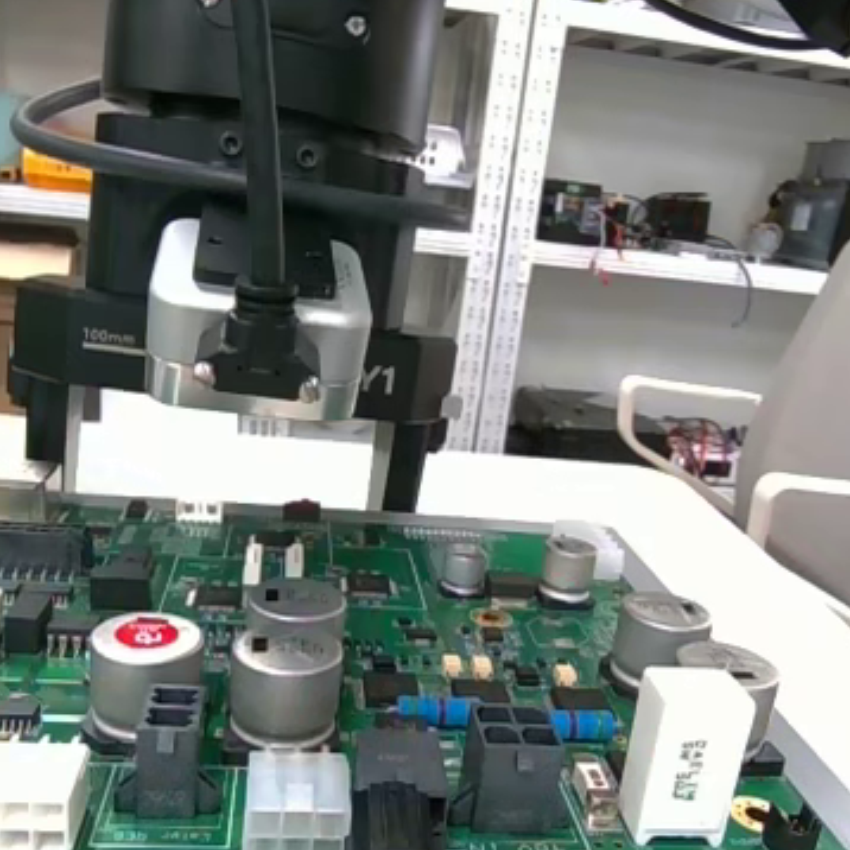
Width of the white block please. Answer: 1.8 centimeters
Check the length of the white block. Answer: 3.0 centimeters
depth of the white block Answer: 14.8 centimeters
What's the distance to the small white connector from the camera position? Answer: 13.5 centimeters
